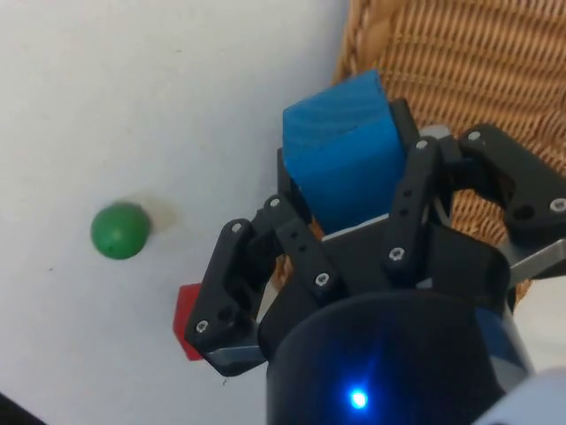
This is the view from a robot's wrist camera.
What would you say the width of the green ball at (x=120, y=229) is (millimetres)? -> 43 millimetres
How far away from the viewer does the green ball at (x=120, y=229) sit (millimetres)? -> 407 millimetres
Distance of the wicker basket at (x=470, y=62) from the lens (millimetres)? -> 349 millimetres
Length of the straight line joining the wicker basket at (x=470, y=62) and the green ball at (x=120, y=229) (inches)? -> 10.7 inches
